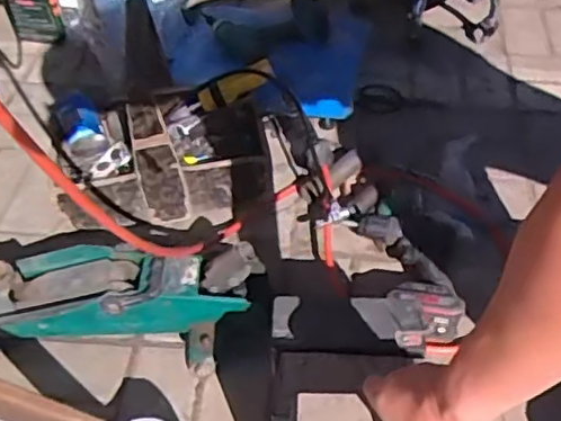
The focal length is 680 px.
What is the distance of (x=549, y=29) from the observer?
4.933 feet

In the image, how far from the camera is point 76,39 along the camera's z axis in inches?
55.16

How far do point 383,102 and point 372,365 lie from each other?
0.681 metres

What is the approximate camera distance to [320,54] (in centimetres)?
134.8

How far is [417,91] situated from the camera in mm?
1337

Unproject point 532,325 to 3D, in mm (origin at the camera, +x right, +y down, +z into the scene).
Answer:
(152, 70, 407)

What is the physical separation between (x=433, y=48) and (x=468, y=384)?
3.598 ft

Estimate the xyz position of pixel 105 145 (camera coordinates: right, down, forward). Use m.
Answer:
(-0.291, -0.107, 1.149)

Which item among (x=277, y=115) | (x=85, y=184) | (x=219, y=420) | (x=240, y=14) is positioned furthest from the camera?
(x=240, y=14)

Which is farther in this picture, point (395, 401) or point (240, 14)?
point (240, 14)

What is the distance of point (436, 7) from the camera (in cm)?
149.9

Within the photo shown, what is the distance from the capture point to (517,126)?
1243 millimetres

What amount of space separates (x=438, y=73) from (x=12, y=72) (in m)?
0.859

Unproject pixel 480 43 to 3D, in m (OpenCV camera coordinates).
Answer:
(0.422, -0.353, 1.444)

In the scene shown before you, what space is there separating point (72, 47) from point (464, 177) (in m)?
0.817

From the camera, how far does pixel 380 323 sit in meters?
0.779

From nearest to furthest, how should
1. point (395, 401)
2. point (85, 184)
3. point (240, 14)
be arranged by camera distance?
point (395, 401)
point (85, 184)
point (240, 14)

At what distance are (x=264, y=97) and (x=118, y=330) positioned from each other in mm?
467

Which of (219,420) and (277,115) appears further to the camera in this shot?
(277,115)

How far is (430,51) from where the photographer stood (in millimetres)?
1434

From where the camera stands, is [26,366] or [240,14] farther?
[240,14]

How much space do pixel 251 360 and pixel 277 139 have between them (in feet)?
1.369

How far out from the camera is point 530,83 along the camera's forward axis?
1.362 metres
